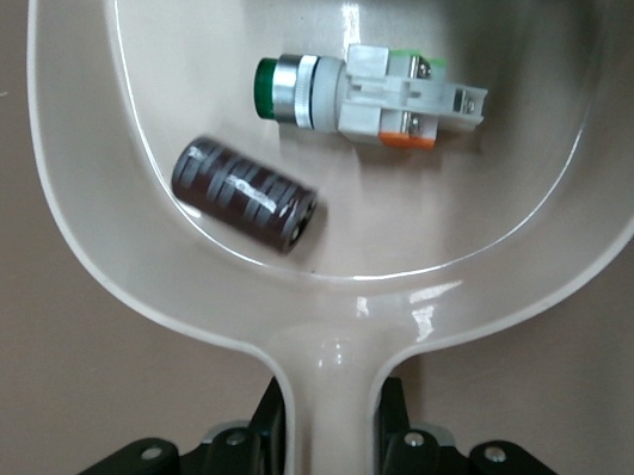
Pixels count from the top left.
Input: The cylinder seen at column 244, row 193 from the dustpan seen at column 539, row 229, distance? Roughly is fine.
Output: Roughly 5 in in a straight line.
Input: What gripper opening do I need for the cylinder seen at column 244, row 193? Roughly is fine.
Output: 1 in, roughly.
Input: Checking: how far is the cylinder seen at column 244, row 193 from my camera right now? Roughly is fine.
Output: The camera is 8 in from the cylinder seen at column 244, row 193.
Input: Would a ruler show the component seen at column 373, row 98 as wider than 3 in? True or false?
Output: false
